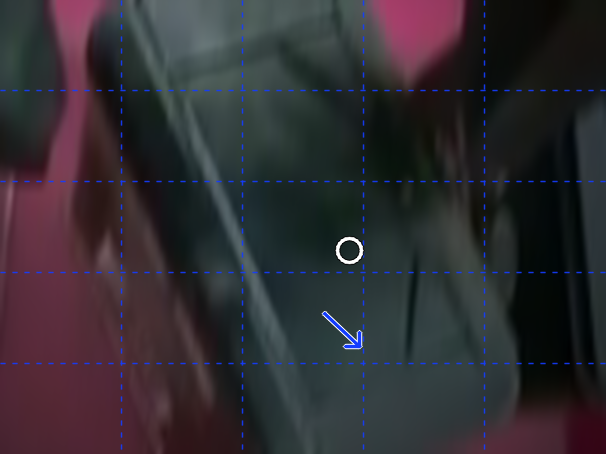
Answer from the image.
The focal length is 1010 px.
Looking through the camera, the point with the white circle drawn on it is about 0.104 m away.
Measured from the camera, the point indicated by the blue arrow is 0.102 m away.
